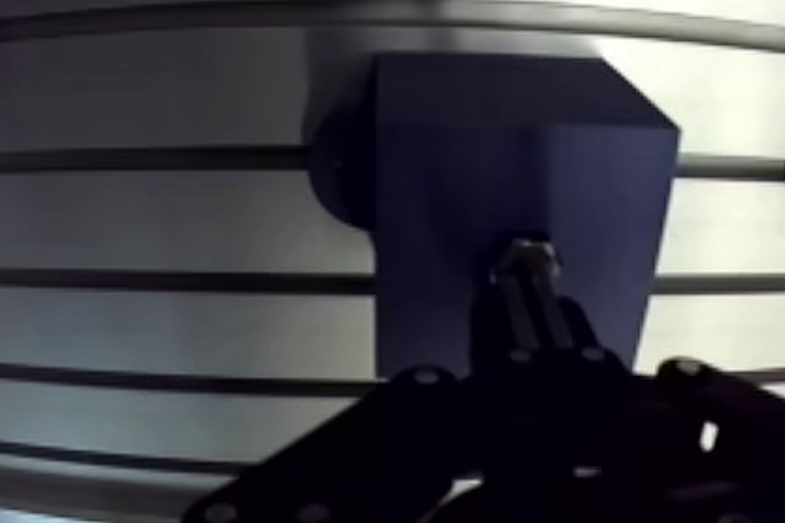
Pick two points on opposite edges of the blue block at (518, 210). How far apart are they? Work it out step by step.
Actual size: about 7.4 cm
Opposite edges: (377, 216), (667, 205)
Size in the image = sqrt((667 - 377)^2 + (216 - 205)^2) = 290 px
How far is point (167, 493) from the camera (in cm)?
32.1
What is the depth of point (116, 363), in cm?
28.4
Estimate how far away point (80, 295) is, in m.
0.269
